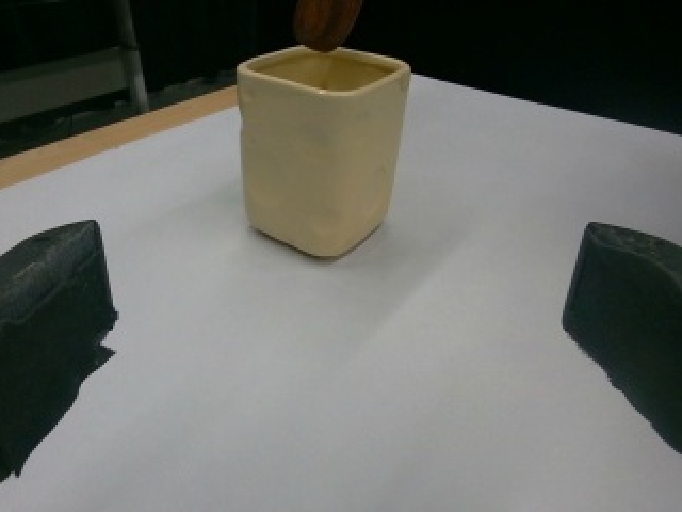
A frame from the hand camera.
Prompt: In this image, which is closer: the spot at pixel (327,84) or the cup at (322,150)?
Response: The cup at (322,150)

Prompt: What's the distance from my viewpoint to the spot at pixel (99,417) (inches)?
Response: 7.6in

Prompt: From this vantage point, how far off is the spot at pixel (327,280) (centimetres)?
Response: 28.2cm

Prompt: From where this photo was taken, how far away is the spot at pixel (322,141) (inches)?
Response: 9.5in

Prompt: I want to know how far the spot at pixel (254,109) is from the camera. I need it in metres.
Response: 0.254m

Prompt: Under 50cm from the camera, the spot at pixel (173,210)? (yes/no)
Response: Yes

